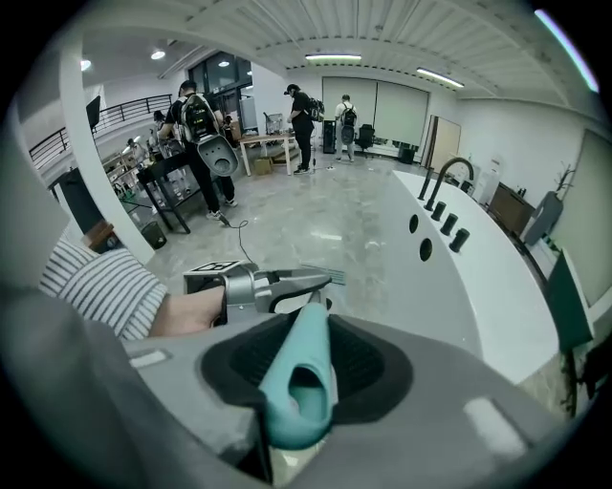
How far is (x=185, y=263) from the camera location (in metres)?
1.106

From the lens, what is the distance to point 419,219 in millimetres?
637

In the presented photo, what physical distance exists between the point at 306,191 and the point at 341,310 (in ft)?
5.577

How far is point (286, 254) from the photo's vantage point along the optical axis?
116.3 cm

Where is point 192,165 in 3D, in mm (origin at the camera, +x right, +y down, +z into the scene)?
(-1209, -824, 1183)

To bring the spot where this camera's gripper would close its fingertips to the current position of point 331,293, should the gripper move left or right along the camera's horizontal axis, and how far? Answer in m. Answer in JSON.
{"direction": "right", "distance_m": 0.166}

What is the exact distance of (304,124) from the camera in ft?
6.847

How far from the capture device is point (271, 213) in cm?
163.1

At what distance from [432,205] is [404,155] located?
487.8 centimetres

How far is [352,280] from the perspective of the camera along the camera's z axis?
97.0 centimetres

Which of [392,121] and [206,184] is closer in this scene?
[206,184]

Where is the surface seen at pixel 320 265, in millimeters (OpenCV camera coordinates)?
(104, 164, 1078)

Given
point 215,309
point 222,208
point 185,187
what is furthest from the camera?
point 222,208

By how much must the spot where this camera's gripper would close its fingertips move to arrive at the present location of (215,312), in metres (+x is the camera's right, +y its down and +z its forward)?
(-0.082, 0.015, 0.013)

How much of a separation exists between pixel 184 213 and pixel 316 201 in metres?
1.985

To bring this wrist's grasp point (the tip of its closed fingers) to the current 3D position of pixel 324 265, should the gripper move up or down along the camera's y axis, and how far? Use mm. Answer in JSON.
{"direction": "down", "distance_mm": 111}

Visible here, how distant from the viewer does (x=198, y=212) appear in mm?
1763

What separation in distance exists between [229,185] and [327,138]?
153.20 inches

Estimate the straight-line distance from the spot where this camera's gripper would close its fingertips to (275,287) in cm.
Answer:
6.3

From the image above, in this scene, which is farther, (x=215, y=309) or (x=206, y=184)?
(x=206, y=184)

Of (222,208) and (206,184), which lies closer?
(206,184)

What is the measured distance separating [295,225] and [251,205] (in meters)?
0.761

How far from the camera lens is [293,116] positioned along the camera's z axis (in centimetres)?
201.4

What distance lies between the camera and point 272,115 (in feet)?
12.812

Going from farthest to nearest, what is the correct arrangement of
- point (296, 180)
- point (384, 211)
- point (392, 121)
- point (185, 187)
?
point (392, 121), point (296, 180), point (185, 187), point (384, 211)

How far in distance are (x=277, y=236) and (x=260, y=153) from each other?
11.825ft

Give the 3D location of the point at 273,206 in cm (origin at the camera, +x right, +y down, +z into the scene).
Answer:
(-41.0, -45.5, 173.8)
